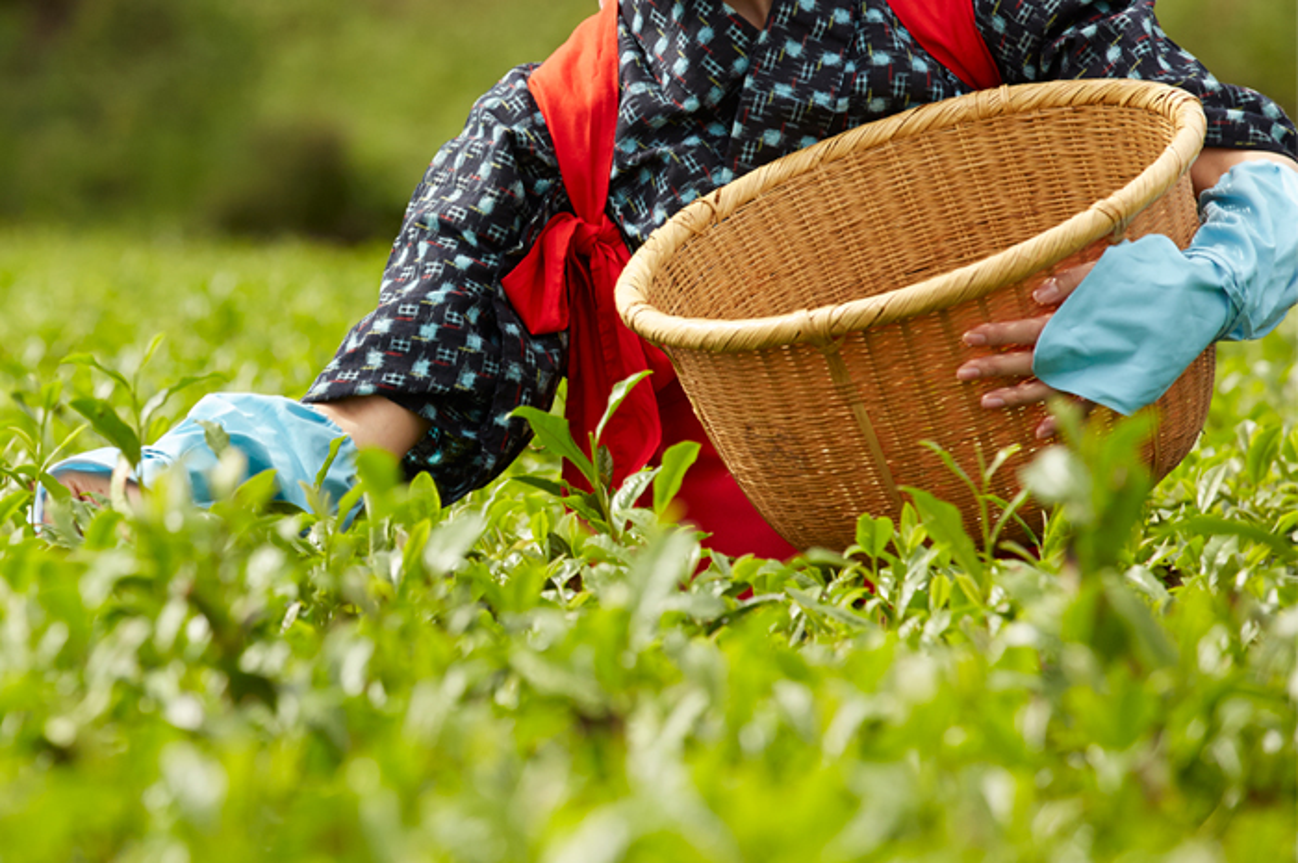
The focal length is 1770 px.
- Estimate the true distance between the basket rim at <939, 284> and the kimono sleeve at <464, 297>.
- 37.7 cm
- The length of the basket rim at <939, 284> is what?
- 36.8 cm
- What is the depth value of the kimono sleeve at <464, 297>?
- 124.0 cm
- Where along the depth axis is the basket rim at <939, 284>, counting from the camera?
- 100.5 cm
